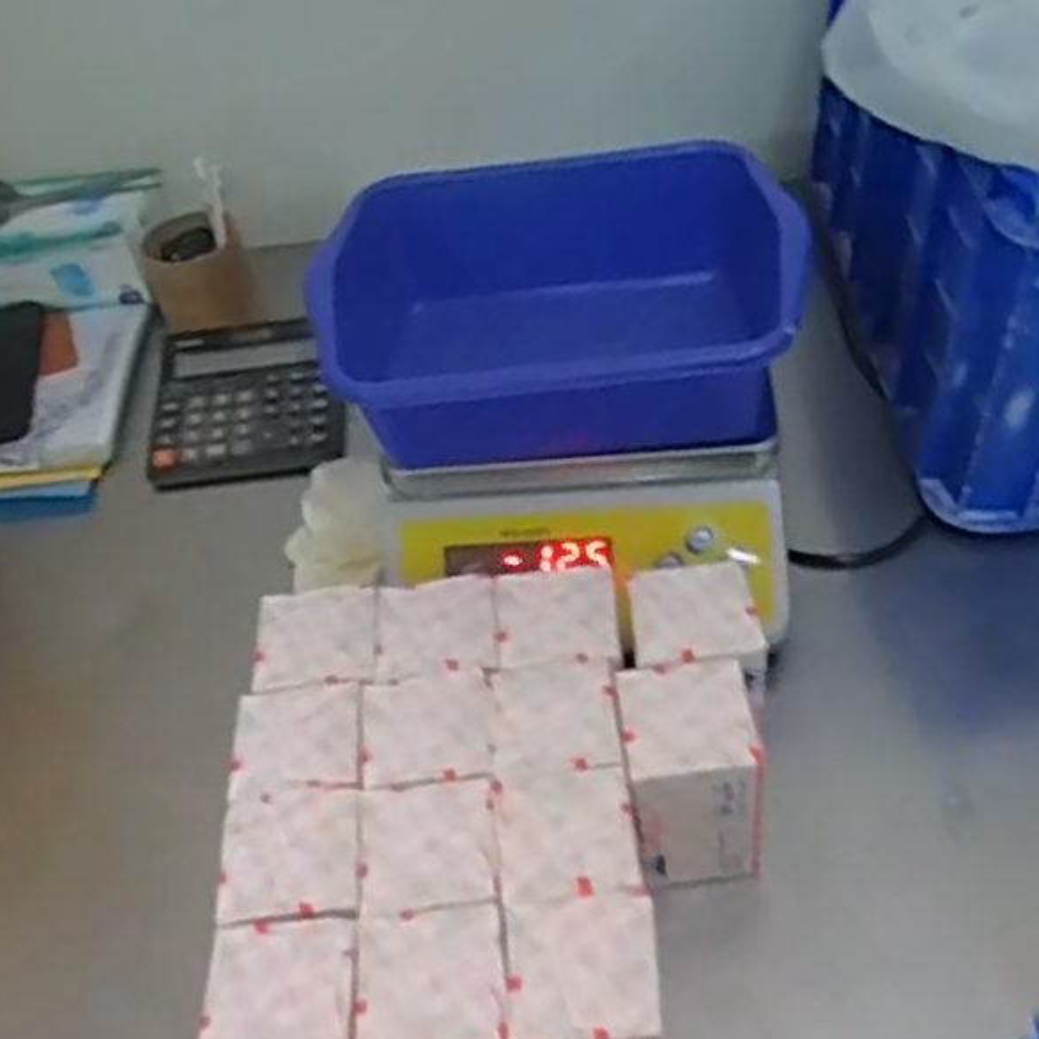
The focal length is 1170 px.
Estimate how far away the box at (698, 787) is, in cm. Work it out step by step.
Opposite edges: (682, 663), (710, 882)
Physical size ≈ 11.9 cm
Size in the image = √((710 − 682)² + (882 − 663)²) = 221 px
Depth = focal length × physical size / size in the image = 1170 × 11.9 / 221 = 63.0 cm
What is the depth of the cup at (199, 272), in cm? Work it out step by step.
Opposite edges: (184, 213), (213, 329)
Physical size ≈ 10.1 cm
Size in the image = √((213 − 184)² + (329 − 213)²) = 120 px
Depth = focal length × physical size / size in the image = 1170 × 10.1 / 120 = 98.5 cm
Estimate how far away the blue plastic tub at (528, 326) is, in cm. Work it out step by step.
Opposite edges: (307, 310), (811, 270)
Physical size ≈ 31.8 cm
Size in the image = √((811 − 307)² + (310 − 270)²) = 506 px
Depth = focal length × physical size / size in the image = 1170 × 31.8 / 506 = 73.5 cm
